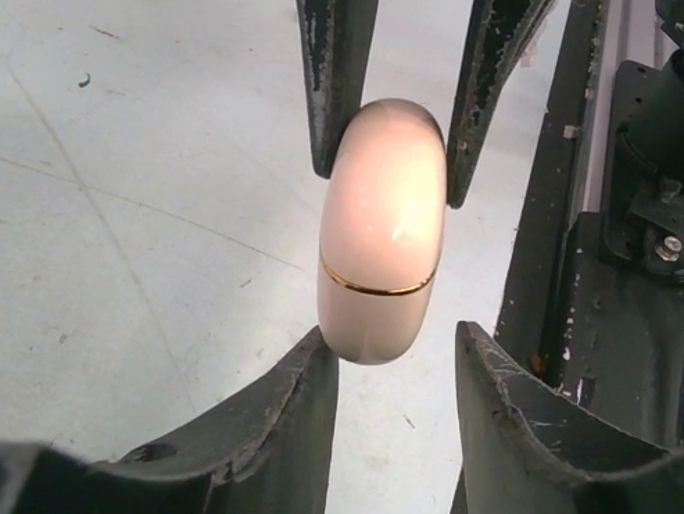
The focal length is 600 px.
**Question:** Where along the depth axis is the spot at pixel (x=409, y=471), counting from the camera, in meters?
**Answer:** about 0.230 m

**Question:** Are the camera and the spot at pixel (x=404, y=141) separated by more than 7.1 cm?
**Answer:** yep

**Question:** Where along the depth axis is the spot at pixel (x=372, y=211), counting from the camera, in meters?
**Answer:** about 0.102 m

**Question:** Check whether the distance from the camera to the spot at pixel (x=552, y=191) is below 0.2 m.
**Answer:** nope

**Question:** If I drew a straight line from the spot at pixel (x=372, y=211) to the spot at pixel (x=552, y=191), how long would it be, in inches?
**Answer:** about 11.0 in

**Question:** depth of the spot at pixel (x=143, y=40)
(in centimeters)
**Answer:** about 37.1 cm

